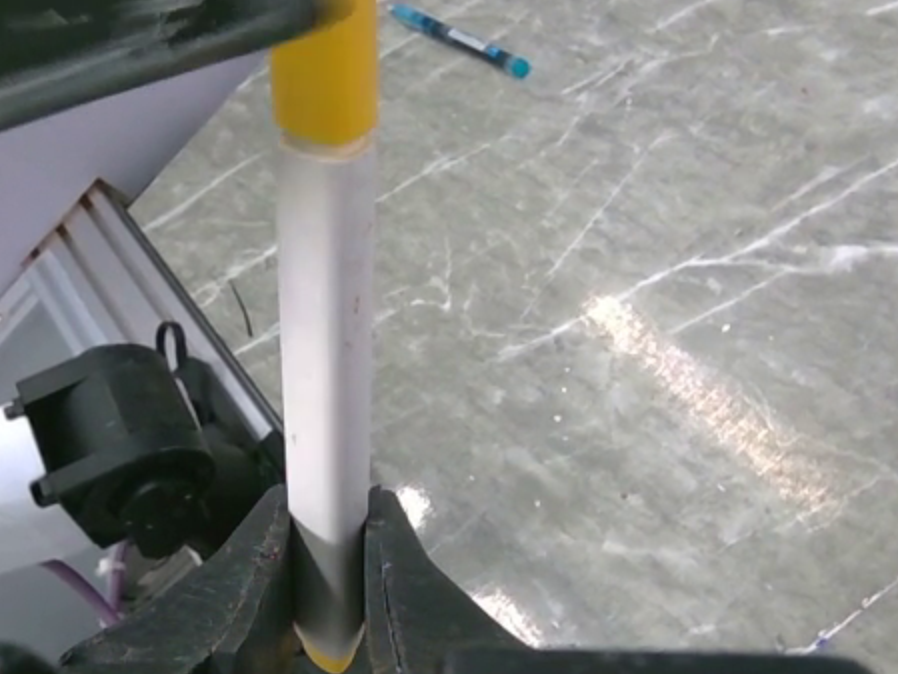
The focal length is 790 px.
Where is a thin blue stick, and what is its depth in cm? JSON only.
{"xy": [453, 41], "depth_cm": 49.2}
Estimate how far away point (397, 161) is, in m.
0.489
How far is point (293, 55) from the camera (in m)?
0.086
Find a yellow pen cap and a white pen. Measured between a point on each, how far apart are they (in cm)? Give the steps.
Yellow pen cap: at (325, 79), depth ≈ 8.7 cm
White pen: at (321, 337), depth ≈ 10.5 cm
Difference across the image ≈ 2.7 cm
Depth difference = 10.5 - 8.7 = 1.8 cm
Straight-line distance = √(difference across the image² + depth difference²) = √(2.7² + 1.8²) = 3.2 cm
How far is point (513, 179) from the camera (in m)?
0.449
